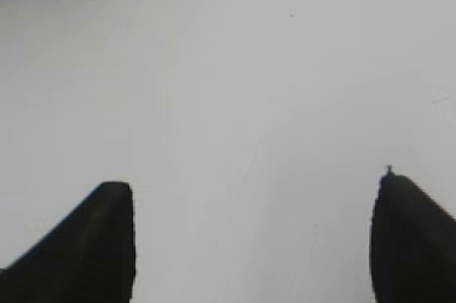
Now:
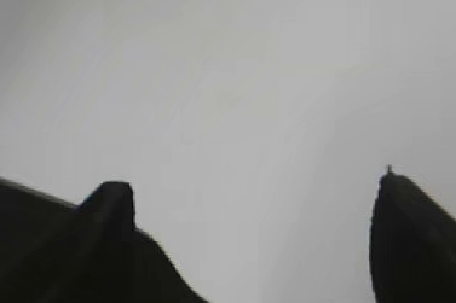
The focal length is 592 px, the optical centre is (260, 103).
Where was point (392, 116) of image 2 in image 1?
[286, 131]
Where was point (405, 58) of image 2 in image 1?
[292, 77]
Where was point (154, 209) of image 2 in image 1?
hidden
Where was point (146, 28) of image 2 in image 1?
[38, 81]
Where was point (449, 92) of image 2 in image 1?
[335, 102]
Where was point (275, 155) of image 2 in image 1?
[178, 183]
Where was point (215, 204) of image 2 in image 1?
hidden
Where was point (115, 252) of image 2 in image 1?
on the gripper
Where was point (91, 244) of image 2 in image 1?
on the gripper
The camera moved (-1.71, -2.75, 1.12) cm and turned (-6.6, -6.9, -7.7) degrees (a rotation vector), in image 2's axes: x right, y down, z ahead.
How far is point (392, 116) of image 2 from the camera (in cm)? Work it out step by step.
Match in image 1: (286, 131)
Lens distortion: small
Without the rotation = (286, 131) rotated by (6.6, 6.9, 7.7) degrees = (359, 71)
Shift in y = 71 - 116 = -45 px
Pixels from centre = 71 - 103 = -32 px
Depth = (focal length * move down - pixels from centre * move ahead) / shift = (592 * (-2.75) - (-32) * 1.12) / (-45) = (-1628 - (-35.84)) / (-45) = -1592.16 / (-45) = 35.4 cm
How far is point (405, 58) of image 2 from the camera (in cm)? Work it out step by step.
Match in image 1: (292, 77)
Lens distortion: small
Without the rotation = (292, 77) rotated by (6.6, 6.9, 7.7) degrees = (373, 17)
Shift in y = 17 - 58 = -41 px
Pixels from centre = 17 - 103 = -86 px
Depth = (focal length * move down - pixels from centre * move ahead) / shift = (592 * (-2.75) - (-86) * 1.12) / (-41) = (-1628 - (-96.32)) / (-41) = -1531.68 / (-41) = 37.4 cm
